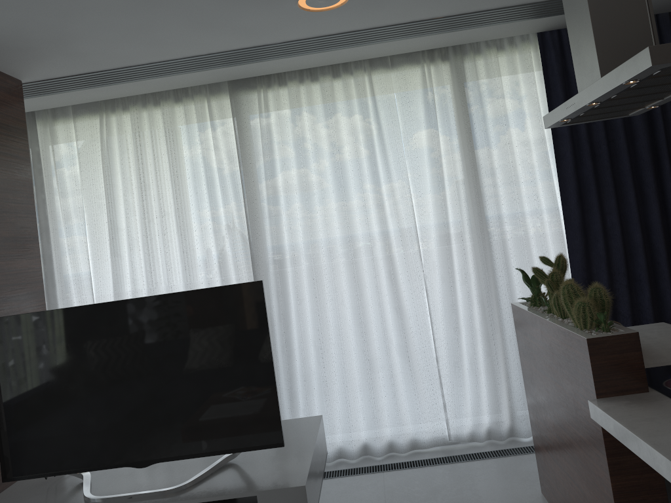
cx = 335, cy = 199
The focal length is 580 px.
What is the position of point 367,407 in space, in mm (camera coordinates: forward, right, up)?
(3728, 205, -1339)

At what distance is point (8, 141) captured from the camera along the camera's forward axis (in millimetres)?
3054

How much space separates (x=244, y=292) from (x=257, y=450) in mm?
790

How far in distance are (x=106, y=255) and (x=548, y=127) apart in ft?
9.58

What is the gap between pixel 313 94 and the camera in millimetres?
3896

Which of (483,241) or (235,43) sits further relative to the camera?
(483,241)

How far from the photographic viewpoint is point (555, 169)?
3767mm

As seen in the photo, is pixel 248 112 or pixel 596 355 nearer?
pixel 596 355

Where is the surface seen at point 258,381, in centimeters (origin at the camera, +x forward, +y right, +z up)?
(245, -33, -77)

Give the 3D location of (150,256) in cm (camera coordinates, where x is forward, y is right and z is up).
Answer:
(385, -123, -38)

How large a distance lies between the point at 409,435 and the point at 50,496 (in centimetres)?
211

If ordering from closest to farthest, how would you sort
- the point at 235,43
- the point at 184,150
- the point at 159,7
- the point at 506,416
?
the point at 159,7
the point at 235,43
the point at 506,416
the point at 184,150

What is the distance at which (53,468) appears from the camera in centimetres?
248

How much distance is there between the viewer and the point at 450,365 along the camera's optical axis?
372 centimetres

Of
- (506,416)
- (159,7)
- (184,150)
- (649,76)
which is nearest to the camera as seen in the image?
(649,76)

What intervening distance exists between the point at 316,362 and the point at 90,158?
2057 millimetres

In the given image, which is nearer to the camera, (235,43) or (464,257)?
(235,43)

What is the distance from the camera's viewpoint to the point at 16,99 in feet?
10.4

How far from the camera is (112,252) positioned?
151 inches

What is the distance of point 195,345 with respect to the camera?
2.48 m

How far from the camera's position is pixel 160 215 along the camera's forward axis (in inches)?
153

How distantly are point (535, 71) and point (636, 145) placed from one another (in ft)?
2.61

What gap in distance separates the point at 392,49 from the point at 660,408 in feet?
8.31
